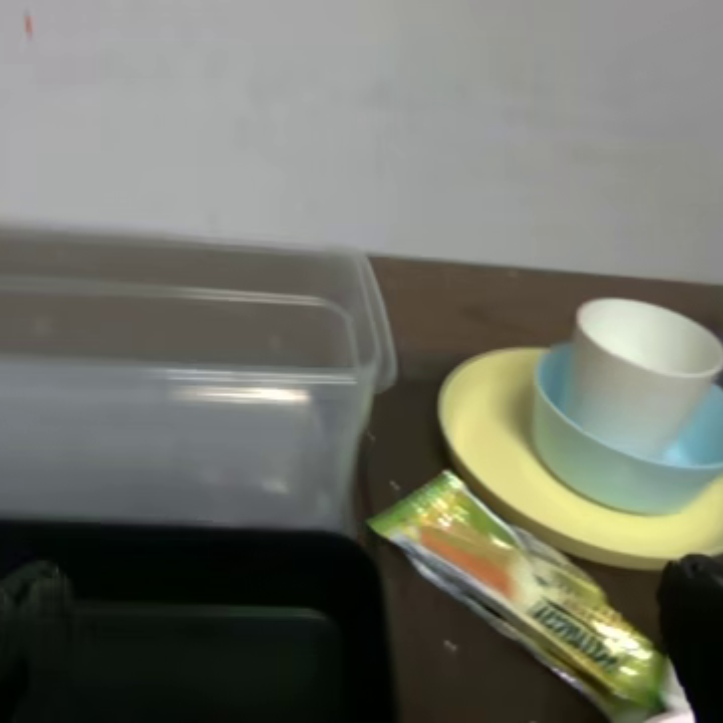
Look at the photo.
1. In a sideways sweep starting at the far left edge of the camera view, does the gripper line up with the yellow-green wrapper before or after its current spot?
After.
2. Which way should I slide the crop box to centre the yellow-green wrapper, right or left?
Right.
